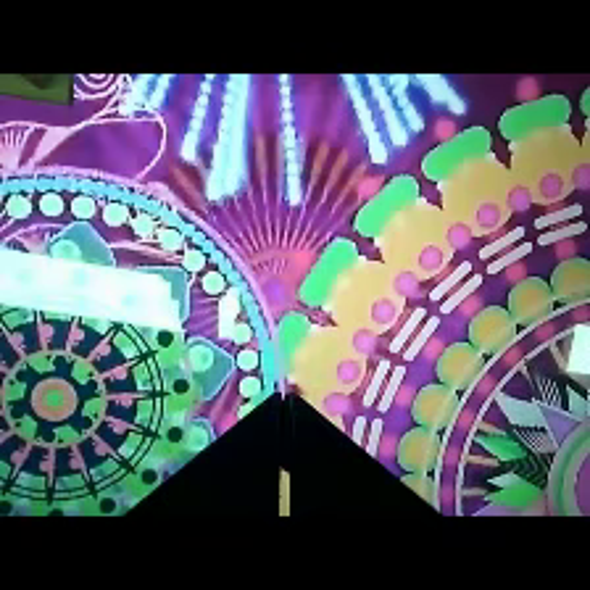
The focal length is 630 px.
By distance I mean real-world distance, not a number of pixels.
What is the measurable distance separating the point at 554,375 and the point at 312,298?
19.8cm

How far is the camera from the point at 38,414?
0.45 meters

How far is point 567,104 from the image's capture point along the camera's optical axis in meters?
0.45

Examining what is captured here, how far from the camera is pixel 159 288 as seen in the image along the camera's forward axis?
44.4 cm

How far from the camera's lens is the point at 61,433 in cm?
45.3

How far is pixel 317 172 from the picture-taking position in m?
0.44

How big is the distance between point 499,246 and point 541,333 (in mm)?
76

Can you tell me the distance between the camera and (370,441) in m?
0.48

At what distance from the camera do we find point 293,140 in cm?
43.8

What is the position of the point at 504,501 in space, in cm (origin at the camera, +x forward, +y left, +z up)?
(49.5, -17.9, -15.4)

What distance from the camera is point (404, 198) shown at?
0.45 m

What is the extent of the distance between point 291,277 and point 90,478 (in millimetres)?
206

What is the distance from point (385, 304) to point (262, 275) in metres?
0.09

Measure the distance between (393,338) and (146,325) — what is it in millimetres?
180

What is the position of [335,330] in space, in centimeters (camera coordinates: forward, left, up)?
(46.2, -4.4, -1.9)

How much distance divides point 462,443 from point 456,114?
0.24m

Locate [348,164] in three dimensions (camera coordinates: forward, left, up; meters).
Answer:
(0.444, -0.052, 0.099)

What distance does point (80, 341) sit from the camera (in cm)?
44.5
